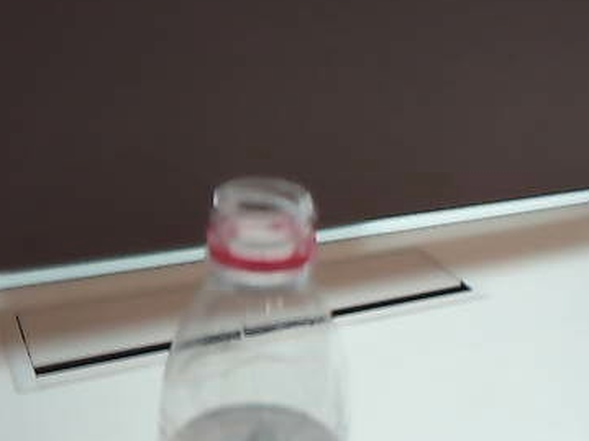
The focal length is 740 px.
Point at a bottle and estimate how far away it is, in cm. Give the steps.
Location: (253, 407)
Opposite edges: (161, 427), (344, 420)
Size in the image = √((344 - 161)² + (427 - 420)²) = 183 px
Actual size ≈ 5.9 cm
Distance from the camera = focal length × actual size / size in the image = 740 × 5.9 / 183 = 23.9 cm
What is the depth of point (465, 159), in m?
0.772
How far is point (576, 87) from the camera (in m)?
0.790
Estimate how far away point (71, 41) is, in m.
0.535
